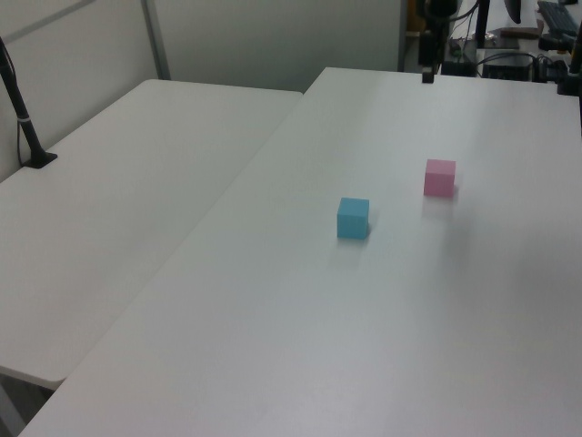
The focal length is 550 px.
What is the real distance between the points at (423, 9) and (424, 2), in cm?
1.3
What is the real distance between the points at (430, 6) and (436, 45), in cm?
7.1
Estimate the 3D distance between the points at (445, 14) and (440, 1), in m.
0.025
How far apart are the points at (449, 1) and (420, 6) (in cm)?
5.0
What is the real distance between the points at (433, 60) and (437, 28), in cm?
5.7
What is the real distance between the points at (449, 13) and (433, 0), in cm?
3.9
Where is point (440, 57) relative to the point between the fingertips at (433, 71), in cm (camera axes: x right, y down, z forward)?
2.0, -3.3, 2.2
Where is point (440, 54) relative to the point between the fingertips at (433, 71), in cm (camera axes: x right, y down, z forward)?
1.9, -3.9, 1.8
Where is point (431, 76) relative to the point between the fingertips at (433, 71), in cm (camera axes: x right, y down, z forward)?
-1.5, 2.1, -4.6
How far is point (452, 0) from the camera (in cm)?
96.7
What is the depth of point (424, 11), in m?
0.983
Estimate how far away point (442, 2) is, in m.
0.963
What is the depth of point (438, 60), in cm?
110.7
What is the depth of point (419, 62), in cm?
100.2
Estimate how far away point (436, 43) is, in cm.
101.8
